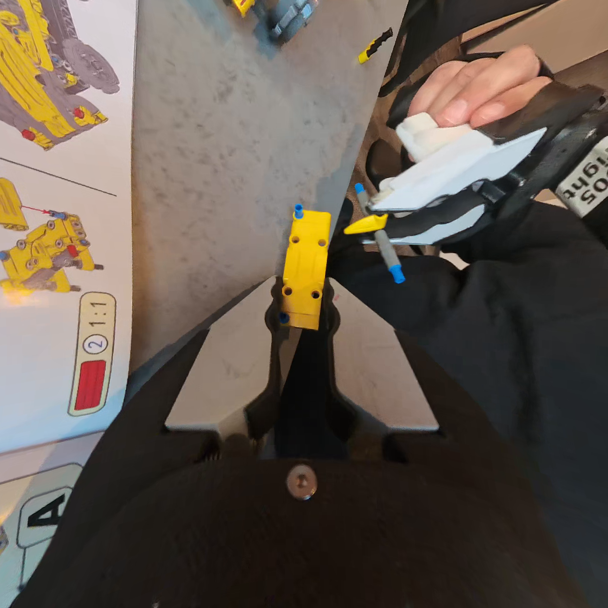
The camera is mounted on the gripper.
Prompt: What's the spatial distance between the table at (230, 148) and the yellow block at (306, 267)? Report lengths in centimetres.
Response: Roughly 7.4 centimetres.

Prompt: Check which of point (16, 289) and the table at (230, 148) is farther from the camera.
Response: Probably the table at (230, 148).

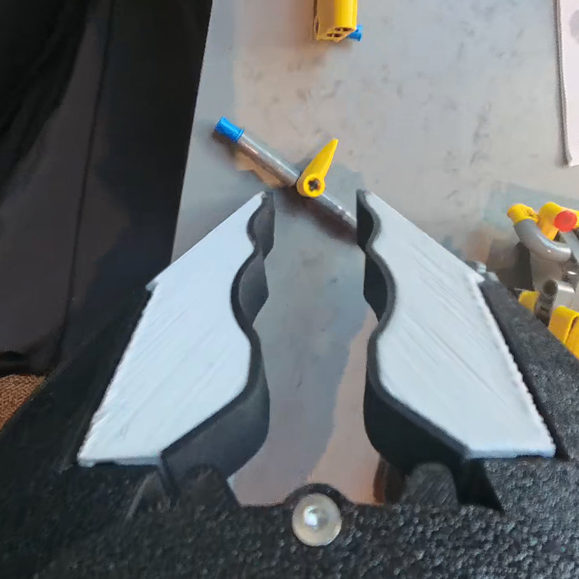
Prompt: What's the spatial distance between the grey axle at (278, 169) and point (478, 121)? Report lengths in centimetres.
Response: Roughly 8.5 centimetres.

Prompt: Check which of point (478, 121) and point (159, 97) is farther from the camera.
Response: Probably point (159, 97).

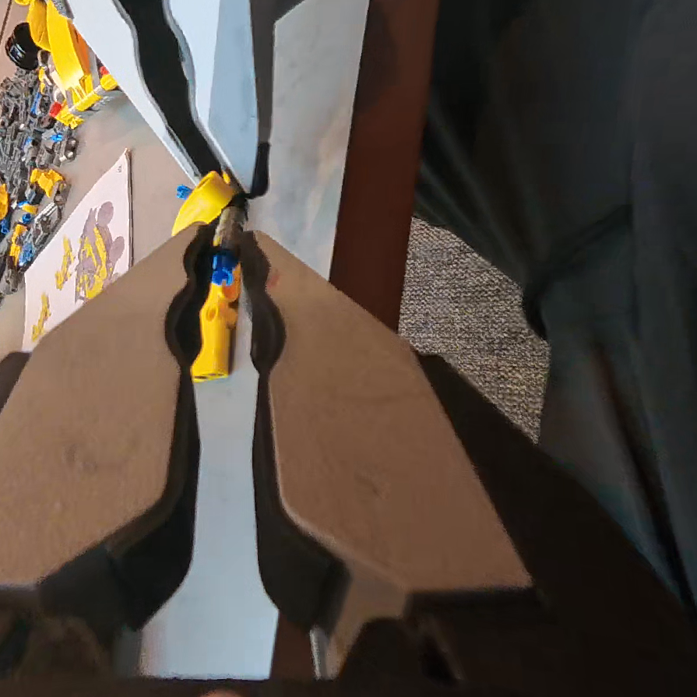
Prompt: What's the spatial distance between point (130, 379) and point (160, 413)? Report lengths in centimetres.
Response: Roughly 0.9 centimetres.

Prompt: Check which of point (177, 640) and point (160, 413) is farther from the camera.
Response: Probably point (177, 640).

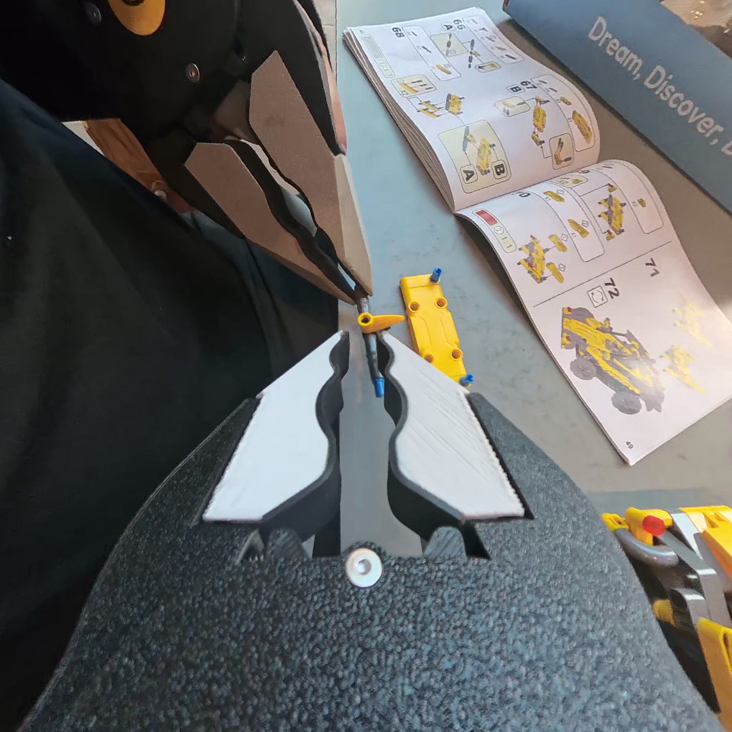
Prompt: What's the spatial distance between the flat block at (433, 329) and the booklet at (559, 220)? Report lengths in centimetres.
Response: Roughly 11.3 centimetres.

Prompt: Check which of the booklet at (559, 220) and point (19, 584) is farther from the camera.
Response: Probably the booklet at (559, 220).

